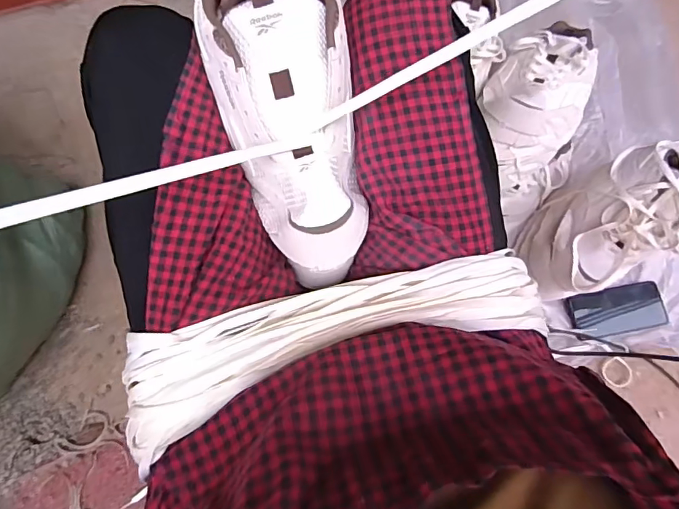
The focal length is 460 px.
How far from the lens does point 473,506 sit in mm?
192

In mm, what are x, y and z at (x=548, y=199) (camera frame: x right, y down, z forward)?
(327, -86, 725)

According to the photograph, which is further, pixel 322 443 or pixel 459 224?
pixel 459 224

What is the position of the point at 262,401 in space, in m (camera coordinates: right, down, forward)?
(-0.050, 0.095, 0.301)

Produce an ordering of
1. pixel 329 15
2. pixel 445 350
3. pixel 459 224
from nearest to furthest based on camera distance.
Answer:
pixel 445 350 < pixel 329 15 < pixel 459 224

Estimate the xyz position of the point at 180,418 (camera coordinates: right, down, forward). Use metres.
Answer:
(-0.116, 0.120, 0.338)

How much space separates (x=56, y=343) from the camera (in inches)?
29.64

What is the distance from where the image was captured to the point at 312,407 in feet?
0.887

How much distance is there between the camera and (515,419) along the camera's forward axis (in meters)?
0.247

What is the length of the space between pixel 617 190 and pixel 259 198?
49.1 cm

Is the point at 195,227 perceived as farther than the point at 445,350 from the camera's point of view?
Yes

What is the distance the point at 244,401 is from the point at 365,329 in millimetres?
97

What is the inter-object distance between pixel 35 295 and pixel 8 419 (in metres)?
0.226

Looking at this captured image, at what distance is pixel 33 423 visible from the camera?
28.32 inches

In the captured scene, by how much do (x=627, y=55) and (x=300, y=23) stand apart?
0.712 m

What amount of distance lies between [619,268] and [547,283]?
9.4 cm

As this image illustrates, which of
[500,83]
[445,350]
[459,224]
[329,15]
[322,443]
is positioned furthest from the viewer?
[500,83]

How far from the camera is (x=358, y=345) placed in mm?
304

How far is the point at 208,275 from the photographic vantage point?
356mm

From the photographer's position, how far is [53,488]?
0.687m

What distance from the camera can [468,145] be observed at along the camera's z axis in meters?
0.366

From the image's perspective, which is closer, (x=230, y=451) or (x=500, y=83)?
(x=230, y=451)

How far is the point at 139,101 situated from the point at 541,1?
10.98 inches
